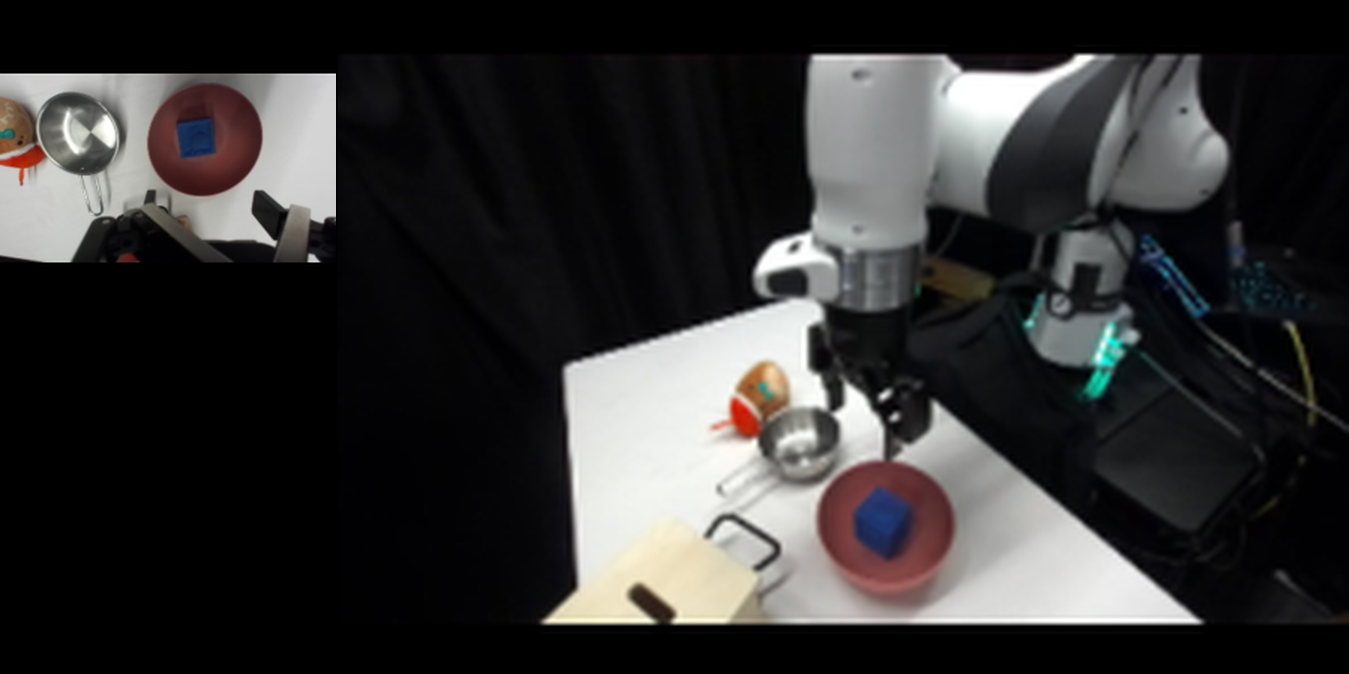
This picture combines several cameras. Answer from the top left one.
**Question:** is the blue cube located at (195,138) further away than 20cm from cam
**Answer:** yes

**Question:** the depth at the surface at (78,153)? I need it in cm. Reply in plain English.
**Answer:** The camera sees the surface at (78,153) at a depth of 34.2cm.

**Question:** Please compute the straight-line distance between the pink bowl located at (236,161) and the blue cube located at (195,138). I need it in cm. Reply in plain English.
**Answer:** The actual distance between the pink bowl located at (236,161) and the blue cube located at (195,138) is close to 8.3cm.

